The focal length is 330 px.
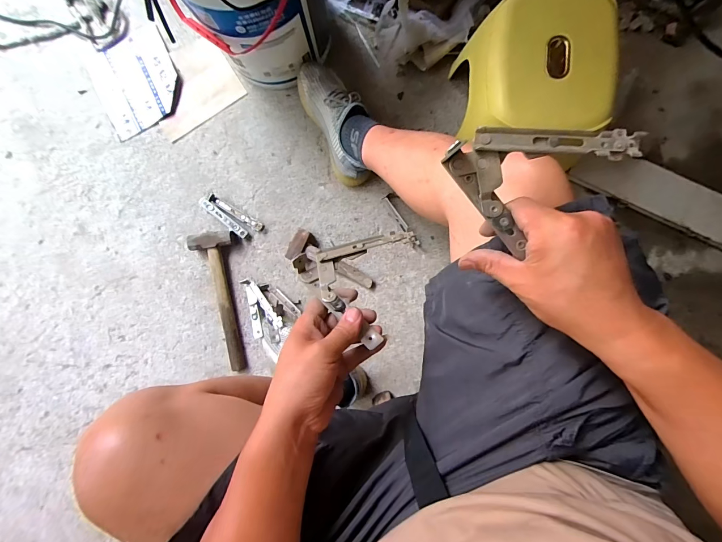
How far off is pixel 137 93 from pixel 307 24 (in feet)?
1.649

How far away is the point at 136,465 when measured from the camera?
0.307 m

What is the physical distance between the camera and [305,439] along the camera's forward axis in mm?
321

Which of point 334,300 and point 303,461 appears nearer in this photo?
point 303,461

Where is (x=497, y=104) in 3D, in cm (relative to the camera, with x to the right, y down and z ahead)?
(24.1, -29.4, 59.1)

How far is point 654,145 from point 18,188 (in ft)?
5.270

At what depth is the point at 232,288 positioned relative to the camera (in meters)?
0.823

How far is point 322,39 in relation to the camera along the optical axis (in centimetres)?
79.3

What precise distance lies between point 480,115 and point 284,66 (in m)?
0.452

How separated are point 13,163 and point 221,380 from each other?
964 millimetres

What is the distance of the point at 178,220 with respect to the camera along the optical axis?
33.52 inches

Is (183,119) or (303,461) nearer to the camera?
(303,461)

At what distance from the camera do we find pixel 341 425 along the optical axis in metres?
0.459

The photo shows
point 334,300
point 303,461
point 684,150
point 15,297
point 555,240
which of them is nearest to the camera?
point 555,240

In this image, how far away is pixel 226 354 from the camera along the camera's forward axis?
827mm

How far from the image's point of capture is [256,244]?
82.5 centimetres

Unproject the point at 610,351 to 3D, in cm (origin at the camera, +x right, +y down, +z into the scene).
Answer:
(19.5, 6.3, 26.1)

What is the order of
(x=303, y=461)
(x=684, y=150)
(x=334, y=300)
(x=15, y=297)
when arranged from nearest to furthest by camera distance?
(x=303, y=461) < (x=334, y=300) < (x=684, y=150) < (x=15, y=297)

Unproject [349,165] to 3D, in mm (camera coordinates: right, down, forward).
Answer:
(-25, -234, 744)

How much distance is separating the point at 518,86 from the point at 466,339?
46.8cm

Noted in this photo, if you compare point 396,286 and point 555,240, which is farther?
point 396,286

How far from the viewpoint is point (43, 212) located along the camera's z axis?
87.4cm

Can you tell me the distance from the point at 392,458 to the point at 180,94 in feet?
3.142
